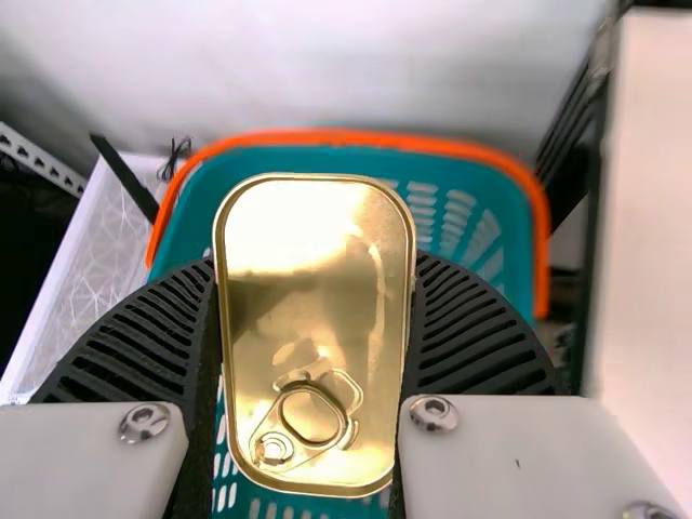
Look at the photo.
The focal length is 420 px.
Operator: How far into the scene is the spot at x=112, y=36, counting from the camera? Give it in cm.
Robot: About 50.3cm
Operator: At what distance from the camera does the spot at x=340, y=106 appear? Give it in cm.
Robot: About 53.1cm
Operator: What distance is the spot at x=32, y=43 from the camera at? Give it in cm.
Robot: About 55.5cm
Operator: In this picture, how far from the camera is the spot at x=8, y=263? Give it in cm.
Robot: About 76.8cm
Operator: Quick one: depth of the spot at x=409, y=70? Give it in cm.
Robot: About 45.0cm
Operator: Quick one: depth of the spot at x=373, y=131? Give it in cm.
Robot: About 56.1cm
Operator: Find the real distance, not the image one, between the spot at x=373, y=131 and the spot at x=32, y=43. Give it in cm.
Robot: About 46.7cm
